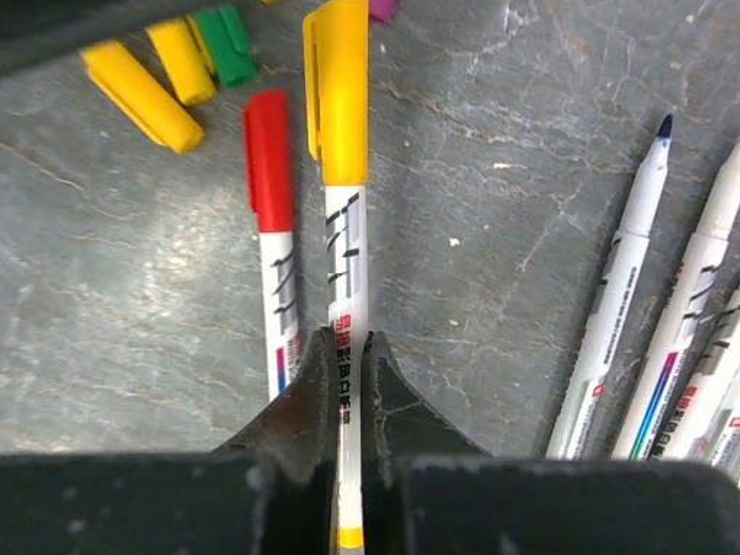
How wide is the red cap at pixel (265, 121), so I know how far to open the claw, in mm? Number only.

13

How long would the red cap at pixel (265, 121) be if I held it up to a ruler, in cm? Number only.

4.1

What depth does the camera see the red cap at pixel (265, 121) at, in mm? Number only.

166

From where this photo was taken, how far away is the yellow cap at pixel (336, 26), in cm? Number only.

12.3

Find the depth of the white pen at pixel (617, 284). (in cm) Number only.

16.8

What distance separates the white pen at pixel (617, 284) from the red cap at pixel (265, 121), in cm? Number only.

11.5

